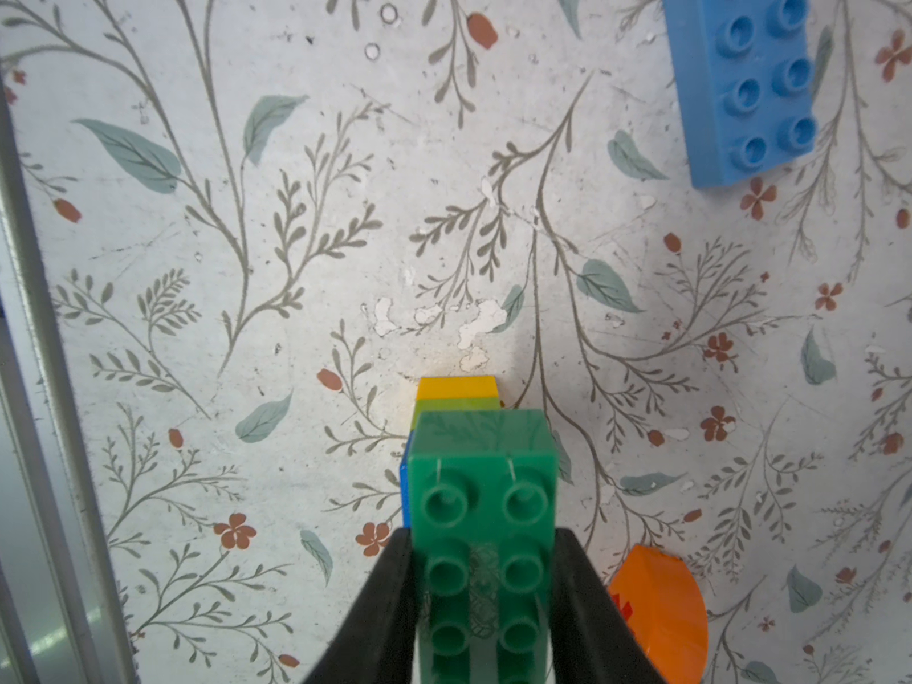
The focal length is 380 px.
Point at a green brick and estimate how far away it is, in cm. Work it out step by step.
Location: (484, 457)
Endpoints: (414, 547), (553, 547)
Apparent span = 553 − 414 = 139 px
Real span ≈ 2.9 cm
Depth = focal length × real span / apparent span = 380 × 2.9 / 139 = 7.9 cm
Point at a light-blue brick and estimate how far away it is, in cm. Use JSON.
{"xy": [743, 67], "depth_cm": 12.3}
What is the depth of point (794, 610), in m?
0.218
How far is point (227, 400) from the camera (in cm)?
16.0
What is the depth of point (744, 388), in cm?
17.5
